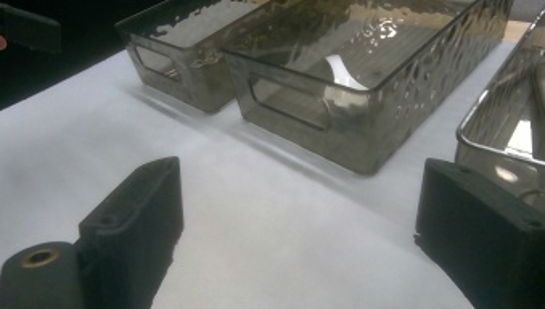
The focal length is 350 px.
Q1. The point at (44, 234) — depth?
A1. 27.9 cm

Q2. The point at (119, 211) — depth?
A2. 7.0 cm

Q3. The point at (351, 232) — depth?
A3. 23.1 cm

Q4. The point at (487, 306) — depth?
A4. 7.3 cm

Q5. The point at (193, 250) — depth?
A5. 24.3 cm

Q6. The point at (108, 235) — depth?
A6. 6.3 cm

